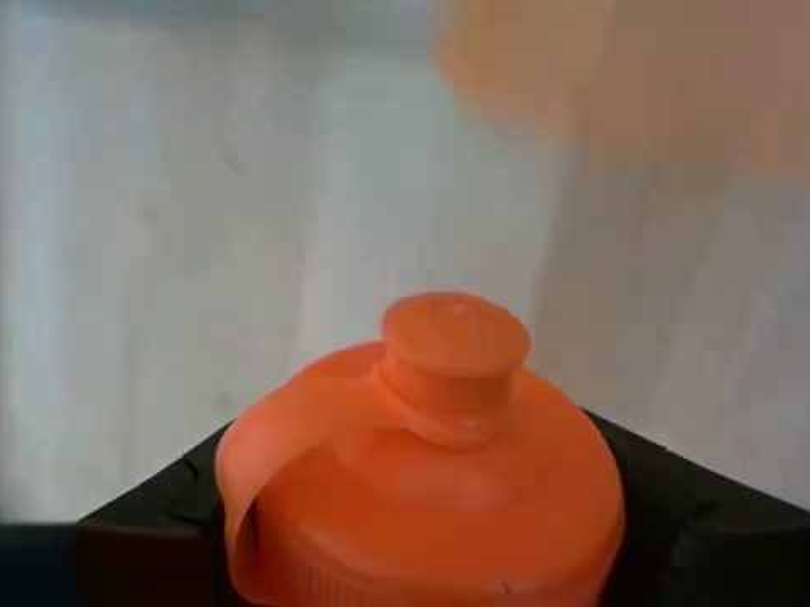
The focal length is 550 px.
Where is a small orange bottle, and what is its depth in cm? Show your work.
Location: (415, 469)
Opposite edges: (218, 450), (606, 450)
Span in the image = 606 - 218 = 388 px
Physical span ~ 5.3 cm
Distance = focal length * physical span / span in the image = 550 * 5.3 / 388 = 7.5 cm
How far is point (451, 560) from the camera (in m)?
0.065
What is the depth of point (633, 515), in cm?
6.5
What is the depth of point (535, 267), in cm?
19.6
